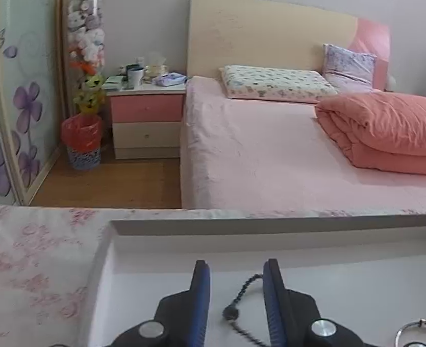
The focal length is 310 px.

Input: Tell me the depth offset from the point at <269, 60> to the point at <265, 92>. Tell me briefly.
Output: Just about -1.1 feet.
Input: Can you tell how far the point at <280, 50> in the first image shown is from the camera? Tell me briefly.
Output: Looks like 6.4 feet.
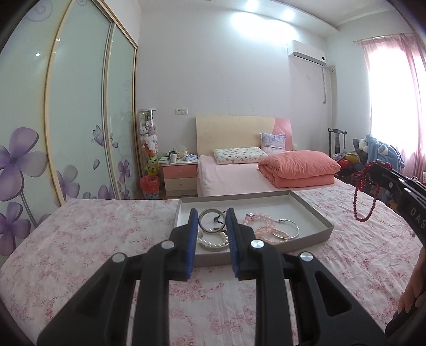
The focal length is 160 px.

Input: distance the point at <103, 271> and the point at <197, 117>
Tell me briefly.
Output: Roughly 7.4 feet in a straight line.
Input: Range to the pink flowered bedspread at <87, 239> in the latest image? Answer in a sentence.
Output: Its depth is about 0.9 feet.
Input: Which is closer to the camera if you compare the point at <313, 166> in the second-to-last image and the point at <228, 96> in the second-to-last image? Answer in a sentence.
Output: I'd say the point at <313, 166> in the second-to-last image.
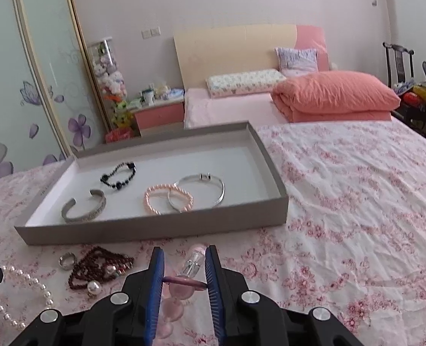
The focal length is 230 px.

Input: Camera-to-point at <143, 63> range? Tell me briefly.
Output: 6.6 feet from the camera.
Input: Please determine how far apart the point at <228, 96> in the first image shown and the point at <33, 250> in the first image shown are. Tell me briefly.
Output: Just about 5.0 feet.
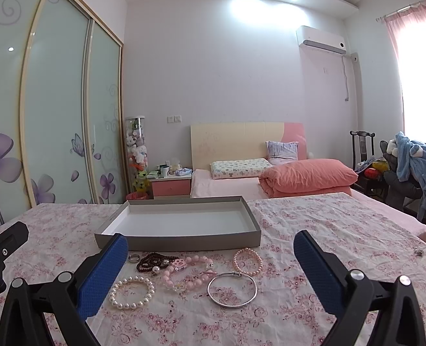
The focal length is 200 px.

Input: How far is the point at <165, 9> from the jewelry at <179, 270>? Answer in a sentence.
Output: I get 10.0 feet.
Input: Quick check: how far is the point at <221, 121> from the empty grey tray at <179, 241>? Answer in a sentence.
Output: They're about 7.3 feet apart.
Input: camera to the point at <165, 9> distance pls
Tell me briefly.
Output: Looks like 6.7 feet.
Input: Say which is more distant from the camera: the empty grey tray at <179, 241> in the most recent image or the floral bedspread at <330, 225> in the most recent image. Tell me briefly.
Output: the floral bedspread
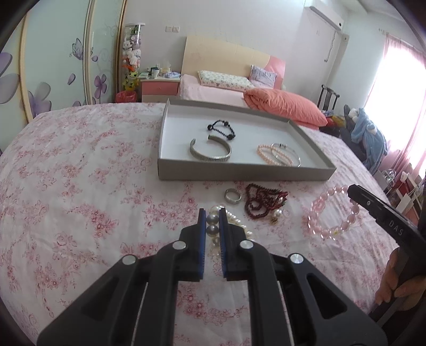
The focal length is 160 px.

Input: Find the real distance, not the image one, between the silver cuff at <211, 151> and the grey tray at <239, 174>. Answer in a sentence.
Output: I get 0.2 feet.
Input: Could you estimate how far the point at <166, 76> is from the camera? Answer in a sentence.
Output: It's roughly 5.4 feet from the lens.
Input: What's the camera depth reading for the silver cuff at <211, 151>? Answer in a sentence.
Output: The silver cuff at <211, 151> sits about 0.8 feet away.
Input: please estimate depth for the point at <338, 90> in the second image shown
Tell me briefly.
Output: Looks like 6.9 feet.
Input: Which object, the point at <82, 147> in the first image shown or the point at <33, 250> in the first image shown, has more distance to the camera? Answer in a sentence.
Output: It would be the point at <82, 147> in the first image shown.
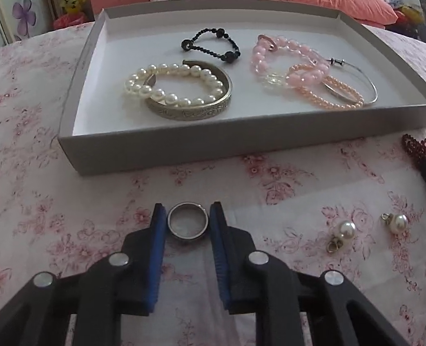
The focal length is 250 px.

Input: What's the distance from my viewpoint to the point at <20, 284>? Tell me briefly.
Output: Roughly 0.3 feet.
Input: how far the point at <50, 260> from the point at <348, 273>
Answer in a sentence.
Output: My estimate is 0.5 feet.
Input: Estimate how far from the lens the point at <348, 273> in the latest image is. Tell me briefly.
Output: Looks like 0.4 feet.
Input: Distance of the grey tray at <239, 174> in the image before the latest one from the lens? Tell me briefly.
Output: 0.7 feet from the camera.
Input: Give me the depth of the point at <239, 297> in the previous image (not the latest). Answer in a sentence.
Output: The point at <239, 297> in the previous image (not the latest) sits about 0.4 feet away.
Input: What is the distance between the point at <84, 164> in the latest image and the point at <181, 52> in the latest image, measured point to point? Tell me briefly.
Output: Around 0.5 feet, point to point.
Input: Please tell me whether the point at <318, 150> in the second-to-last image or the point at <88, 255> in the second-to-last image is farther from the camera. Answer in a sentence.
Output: That's the point at <318, 150> in the second-to-last image.
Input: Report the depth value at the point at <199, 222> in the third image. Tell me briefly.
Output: Around 0.7 feet.
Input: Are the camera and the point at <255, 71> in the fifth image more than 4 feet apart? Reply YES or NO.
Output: YES
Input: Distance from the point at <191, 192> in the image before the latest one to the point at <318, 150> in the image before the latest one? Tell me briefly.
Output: roughly 1.0 feet
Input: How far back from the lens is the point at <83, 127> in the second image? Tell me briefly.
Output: Maybe 3.1 feet.
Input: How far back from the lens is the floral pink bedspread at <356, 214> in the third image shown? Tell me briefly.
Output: Close to 0.7 feet.
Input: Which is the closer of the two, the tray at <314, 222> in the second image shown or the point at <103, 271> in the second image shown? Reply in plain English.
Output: Going with the point at <103, 271> in the second image shown.
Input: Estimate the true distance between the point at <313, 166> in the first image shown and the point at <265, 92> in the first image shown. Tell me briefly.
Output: Roughly 2.3 feet.
